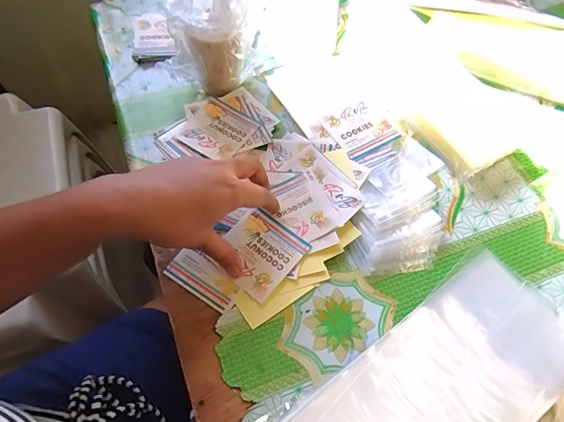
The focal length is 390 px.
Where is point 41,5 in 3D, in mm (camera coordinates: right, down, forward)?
(-524, -447, 850)

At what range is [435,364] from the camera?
0.288 metres

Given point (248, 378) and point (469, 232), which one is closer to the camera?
point (248, 378)

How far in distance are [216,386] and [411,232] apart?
8.81 inches

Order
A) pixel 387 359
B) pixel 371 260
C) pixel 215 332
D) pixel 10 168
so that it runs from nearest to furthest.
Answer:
pixel 387 359, pixel 215 332, pixel 371 260, pixel 10 168

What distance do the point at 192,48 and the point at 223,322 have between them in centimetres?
26.9

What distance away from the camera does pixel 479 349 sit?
11.69 inches

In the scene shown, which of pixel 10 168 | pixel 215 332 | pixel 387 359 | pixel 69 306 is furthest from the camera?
pixel 10 168

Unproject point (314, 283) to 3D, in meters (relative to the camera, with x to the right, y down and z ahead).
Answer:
(0.030, 0.066, 0.357)

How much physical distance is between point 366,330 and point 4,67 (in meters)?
1.178

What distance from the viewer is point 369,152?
419 mm

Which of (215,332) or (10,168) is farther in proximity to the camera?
(10,168)

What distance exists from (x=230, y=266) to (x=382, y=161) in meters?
0.194

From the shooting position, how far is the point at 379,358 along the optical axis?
0.289 metres

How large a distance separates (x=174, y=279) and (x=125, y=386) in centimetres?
11.2

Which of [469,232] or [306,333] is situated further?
[469,232]

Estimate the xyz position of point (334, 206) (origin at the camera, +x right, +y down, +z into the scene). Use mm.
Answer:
(51, -4, 384)

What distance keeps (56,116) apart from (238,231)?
374mm

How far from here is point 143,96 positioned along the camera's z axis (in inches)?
17.91

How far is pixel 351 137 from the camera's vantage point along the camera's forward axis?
430 millimetres

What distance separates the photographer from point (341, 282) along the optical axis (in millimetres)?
361

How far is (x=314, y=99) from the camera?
461mm

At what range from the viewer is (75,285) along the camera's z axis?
1.618 ft
